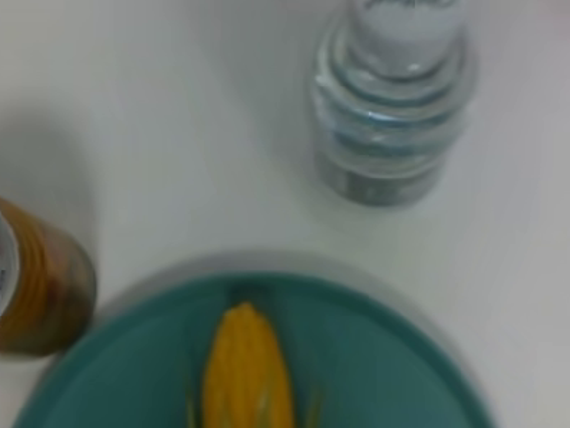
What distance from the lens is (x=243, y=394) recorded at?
31.0 centimetres

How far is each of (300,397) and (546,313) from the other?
0.099 meters

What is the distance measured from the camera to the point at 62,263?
305 millimetres

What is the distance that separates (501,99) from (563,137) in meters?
0.029

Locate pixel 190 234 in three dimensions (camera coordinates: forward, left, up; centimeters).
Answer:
(35.4, 3.8, -0.8)

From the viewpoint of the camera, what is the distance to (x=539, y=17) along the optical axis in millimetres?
364

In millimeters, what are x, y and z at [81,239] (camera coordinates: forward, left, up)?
(356, 83, -10)

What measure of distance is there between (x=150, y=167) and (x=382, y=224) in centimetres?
9.9

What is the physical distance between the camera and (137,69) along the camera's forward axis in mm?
372

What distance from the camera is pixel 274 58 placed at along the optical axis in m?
0.368

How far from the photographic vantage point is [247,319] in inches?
12.66

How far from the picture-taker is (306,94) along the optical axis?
363mm

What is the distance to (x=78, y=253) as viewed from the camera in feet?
1.101

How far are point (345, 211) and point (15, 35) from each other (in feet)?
0.534

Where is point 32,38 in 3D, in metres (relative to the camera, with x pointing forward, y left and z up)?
(0.378, 0.109, 0.076)

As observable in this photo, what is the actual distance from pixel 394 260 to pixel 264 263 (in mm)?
51

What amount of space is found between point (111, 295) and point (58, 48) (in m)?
0.111

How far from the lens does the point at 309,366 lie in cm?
33.3
